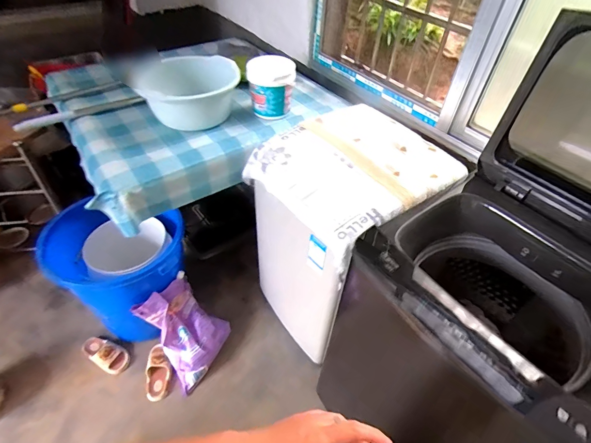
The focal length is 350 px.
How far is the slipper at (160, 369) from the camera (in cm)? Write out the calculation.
Edges: (158, 343), (158, 401)
Real size across the view ≈ 23.2 cm
Apparent size = 401 - 343 = 58 px
Depth = focal length × real size / apparent size = 350 × 23.2 / 58 = 140.0 cm
